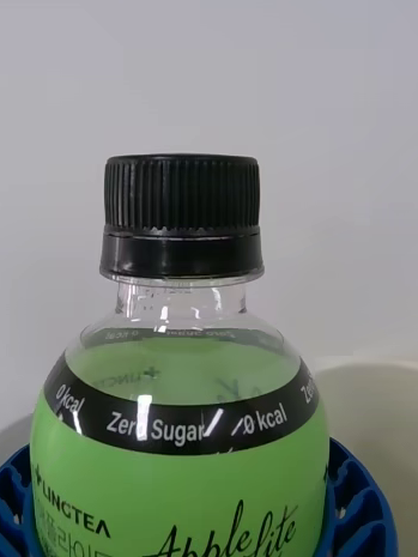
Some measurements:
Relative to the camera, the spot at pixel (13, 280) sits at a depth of 0.42 m.
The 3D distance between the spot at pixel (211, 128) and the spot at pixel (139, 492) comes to 0.31 m.
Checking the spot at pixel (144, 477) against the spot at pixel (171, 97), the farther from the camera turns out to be the spot at pixel (171, 97).
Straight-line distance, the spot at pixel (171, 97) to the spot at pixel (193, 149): 0.04 m.
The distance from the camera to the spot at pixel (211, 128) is 0.35 m.
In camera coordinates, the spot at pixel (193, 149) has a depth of 0.36 m.
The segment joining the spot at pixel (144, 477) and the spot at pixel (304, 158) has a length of 0.30 m.
